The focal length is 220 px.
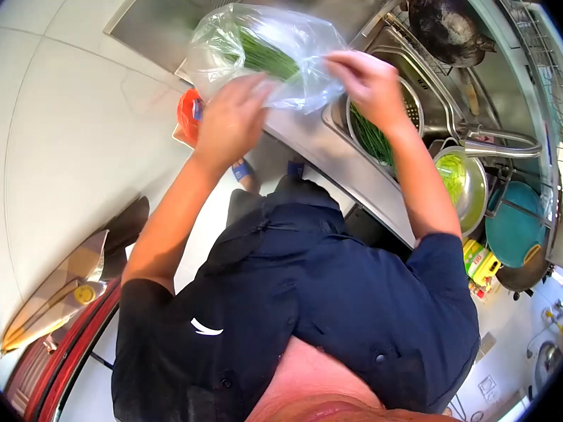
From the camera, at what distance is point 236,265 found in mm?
279

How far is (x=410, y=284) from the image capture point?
0.211 meters

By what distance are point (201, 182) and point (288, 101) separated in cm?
24.0

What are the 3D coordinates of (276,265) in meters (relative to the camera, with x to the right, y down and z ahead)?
(-0.006, 0.069, 0.267)

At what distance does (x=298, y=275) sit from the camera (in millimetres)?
246

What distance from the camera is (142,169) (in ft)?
2.125

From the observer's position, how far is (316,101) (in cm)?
38.3

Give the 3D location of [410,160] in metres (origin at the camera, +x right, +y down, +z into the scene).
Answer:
(0.194, -0.071, 0.274)

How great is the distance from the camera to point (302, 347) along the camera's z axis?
0.173 m

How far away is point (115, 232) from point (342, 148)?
88.2cm

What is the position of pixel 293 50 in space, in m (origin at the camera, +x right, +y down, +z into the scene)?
(0.034, -0.388, 0.419)

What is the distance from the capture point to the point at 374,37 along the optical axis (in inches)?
16.70

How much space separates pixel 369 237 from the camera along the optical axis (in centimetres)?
141.2

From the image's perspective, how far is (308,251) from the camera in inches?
11.04
